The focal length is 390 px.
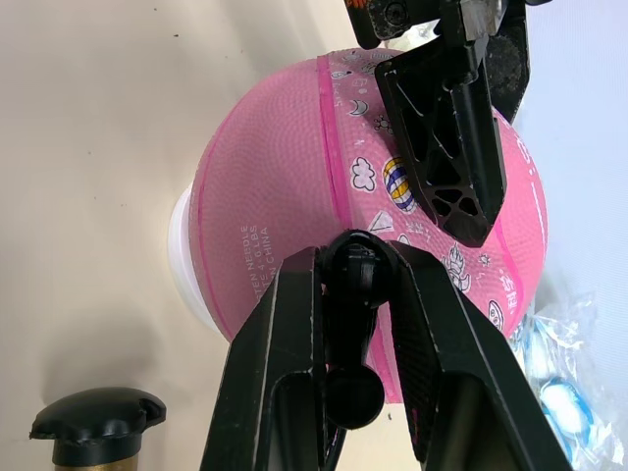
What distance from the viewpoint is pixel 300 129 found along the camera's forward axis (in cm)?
12.1

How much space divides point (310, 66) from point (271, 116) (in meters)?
0.028

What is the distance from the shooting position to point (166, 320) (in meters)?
0.219

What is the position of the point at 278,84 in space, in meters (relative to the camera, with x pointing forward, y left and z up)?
(0.135, 0.013, 0.053)

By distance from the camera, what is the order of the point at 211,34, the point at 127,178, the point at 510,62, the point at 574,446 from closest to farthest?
the point at 510,62, the point at 127,178, the point at 211,34, the point at 574,446

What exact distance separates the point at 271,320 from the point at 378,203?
0.062 meters

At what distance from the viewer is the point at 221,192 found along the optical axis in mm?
127

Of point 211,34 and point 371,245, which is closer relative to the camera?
point 371,245

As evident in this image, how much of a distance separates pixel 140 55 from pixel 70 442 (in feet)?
0.733

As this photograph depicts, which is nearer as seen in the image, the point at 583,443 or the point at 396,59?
the point at 396,59

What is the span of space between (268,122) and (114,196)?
133mm

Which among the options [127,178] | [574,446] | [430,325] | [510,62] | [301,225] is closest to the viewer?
[430,325]

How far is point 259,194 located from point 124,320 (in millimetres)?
132

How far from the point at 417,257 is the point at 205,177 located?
8.3 centimetres

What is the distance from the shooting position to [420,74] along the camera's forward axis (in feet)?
0.349

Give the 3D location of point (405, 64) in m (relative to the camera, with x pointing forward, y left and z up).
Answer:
(0.107, -0.025, 0.048)

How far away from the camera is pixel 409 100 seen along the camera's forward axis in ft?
0.359

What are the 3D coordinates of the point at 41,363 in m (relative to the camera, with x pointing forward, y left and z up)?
(0.169, 0.123, -0.058)

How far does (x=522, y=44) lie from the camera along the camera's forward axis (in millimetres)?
155

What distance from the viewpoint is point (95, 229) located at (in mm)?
202

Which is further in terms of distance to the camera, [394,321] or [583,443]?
[583,443]

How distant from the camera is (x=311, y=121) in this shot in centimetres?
12.2

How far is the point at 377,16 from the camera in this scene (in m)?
0.115
